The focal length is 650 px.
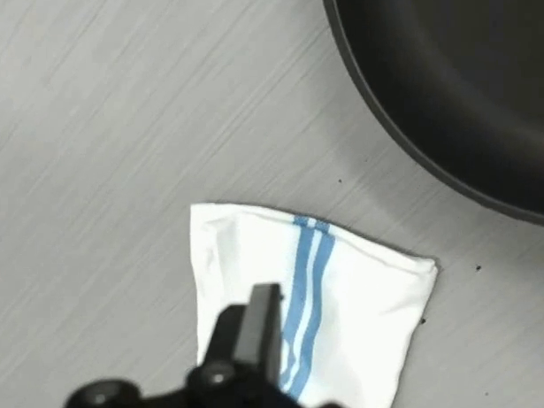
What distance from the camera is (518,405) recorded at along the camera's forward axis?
1.529 ft

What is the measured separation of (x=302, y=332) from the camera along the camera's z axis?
42.2 centimetres

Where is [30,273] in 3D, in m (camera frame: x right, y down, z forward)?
(-0.173, 0.051, 0.486)

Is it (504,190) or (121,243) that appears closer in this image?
(504,190)

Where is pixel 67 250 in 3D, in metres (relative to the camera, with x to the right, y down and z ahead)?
(-0.142, 0.033, 0.472)

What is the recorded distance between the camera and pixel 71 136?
0.43 metres

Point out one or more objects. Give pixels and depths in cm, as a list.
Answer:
- kitchen towel (341,304): 42.7 cm

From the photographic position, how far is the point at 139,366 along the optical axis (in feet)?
1.67

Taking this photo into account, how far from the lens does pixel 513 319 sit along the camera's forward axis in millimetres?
436

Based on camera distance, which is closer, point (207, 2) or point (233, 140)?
point (207, 2)

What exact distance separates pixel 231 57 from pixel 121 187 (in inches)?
4.66

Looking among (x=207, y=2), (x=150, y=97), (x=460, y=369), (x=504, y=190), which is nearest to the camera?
(x=504, y=190)

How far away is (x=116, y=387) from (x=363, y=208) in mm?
327

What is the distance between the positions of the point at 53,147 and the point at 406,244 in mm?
240

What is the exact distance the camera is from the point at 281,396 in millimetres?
107

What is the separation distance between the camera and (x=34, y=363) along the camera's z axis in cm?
52.3

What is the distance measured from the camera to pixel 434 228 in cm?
41.8

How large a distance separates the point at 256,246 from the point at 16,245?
0.18m
